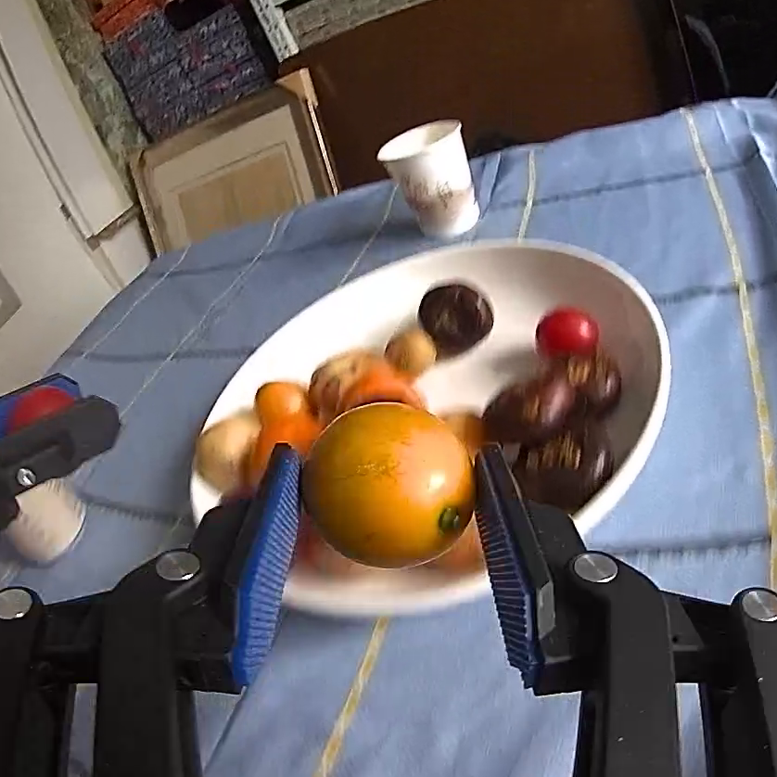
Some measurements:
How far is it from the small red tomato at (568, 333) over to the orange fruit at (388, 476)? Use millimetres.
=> Approx. 186 millimetres.
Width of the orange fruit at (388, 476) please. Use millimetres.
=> Approx. 35 millimetres.
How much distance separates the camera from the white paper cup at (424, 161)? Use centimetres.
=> Approx. 44 centimetres.
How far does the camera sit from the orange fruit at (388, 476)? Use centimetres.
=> Approx. 11 centimetres.
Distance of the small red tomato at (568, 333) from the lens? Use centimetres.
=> Approx. 27 centimetres.
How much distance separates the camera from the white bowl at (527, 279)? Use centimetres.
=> Approx. 34 centimetres.
